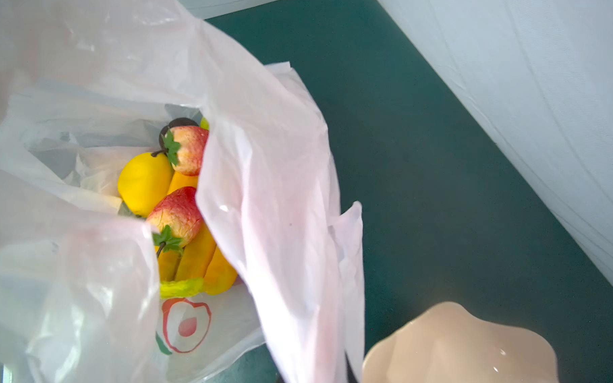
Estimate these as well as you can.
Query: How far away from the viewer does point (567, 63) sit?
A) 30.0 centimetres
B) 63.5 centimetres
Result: A
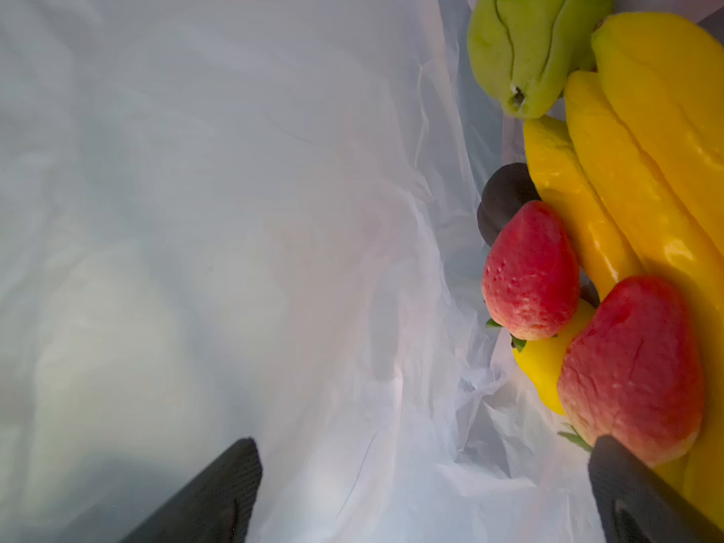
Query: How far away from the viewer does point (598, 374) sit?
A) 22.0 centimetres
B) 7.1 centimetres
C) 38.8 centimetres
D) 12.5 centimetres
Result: D
